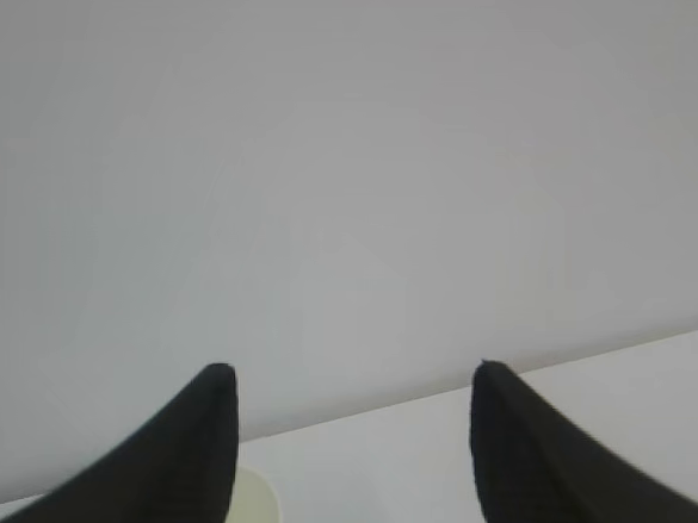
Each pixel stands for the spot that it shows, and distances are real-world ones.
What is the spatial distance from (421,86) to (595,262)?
242 millimetres

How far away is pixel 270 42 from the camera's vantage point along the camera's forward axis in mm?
358

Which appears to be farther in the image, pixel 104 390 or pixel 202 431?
pixel 104 390

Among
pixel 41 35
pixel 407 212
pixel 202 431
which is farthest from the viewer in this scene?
pixel 407 212

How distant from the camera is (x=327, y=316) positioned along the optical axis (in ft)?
1.556

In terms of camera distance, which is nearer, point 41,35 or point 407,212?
point 41,35

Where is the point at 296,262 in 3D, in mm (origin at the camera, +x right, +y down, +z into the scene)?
(-40, 1, 442)

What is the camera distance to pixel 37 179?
14.28 inches

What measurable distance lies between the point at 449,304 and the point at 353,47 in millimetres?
232

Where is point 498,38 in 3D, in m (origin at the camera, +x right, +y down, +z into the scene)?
(0.101, -0.151, 0.398)

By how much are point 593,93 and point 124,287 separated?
14.56 inches

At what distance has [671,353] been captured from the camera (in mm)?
550

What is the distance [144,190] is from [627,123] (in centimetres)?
36.3

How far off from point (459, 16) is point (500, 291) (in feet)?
0.769

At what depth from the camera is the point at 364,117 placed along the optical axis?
40.0 cm

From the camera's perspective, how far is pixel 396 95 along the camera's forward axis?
39.8cm

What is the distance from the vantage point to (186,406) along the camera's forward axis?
9.7 centimetres

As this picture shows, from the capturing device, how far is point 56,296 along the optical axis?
15.92 inches

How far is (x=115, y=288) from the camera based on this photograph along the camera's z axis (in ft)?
1.356

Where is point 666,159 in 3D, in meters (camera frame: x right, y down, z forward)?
(0.261, -0.085, 0.489)

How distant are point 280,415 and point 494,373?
425 millimetres

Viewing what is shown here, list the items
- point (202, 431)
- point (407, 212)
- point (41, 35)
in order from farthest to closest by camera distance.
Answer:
point (407, 212)
point (41, 35)
point (202, 431)
